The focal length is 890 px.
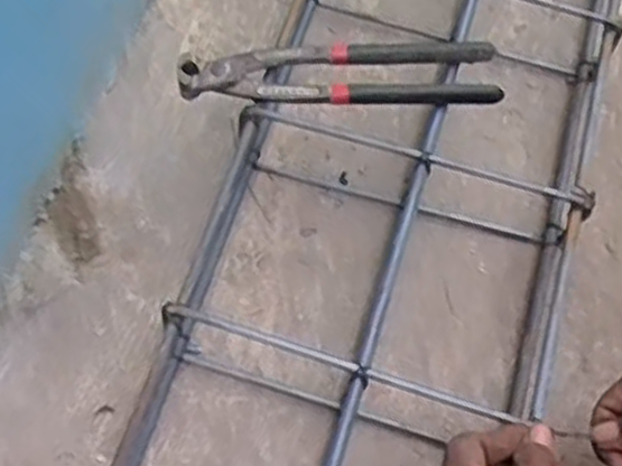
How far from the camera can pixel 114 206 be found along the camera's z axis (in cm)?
64.8

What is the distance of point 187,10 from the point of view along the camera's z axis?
28.68 inches

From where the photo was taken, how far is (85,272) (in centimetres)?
62.5

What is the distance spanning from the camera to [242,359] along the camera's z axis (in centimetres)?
61.4

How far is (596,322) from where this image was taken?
636 mm

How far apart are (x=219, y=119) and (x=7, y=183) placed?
0.580ft

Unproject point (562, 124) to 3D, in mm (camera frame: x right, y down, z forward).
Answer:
(203, -87, 707)

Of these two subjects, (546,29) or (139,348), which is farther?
(546,29)

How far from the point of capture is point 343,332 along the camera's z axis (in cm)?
62.4

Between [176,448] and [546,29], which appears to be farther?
[546,29]

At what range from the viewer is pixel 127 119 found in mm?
676

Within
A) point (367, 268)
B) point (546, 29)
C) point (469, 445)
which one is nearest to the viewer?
point (469, 445)

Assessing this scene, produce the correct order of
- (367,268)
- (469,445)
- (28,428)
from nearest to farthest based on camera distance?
1. (469,445)
2. (28,428)
3. (367,268)

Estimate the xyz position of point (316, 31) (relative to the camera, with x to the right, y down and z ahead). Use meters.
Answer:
(0.005, -0.166, 0.733)

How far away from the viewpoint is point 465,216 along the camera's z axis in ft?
2.173

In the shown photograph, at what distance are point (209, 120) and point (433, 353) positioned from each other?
246 mm

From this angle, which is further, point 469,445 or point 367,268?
point 367,268

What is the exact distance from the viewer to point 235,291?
0.633 meters

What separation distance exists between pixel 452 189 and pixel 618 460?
0.247 metres

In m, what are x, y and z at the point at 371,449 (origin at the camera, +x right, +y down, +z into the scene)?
(0.041, 0.146, 0.594)

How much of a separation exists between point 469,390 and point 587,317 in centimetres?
10.6

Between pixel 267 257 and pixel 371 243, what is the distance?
7.7cm

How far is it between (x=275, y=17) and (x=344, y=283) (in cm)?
24.2
